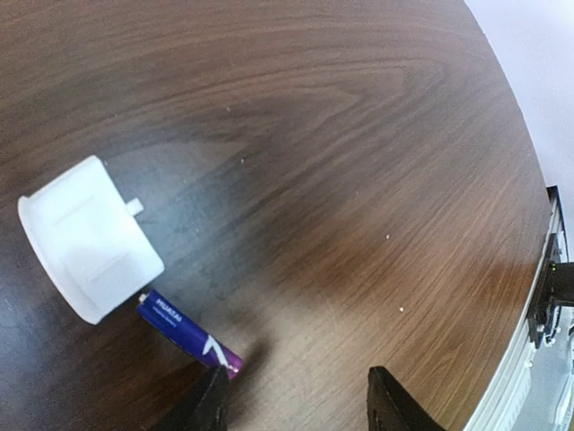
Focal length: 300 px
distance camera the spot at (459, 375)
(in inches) 7.4 in
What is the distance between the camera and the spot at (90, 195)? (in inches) 3.5 in
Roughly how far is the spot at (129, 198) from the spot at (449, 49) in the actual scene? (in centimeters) 32.0 cm
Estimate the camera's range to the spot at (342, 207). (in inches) 5.7 in
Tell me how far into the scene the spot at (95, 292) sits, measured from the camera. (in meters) 0.086 m
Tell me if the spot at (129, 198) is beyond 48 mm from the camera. yes
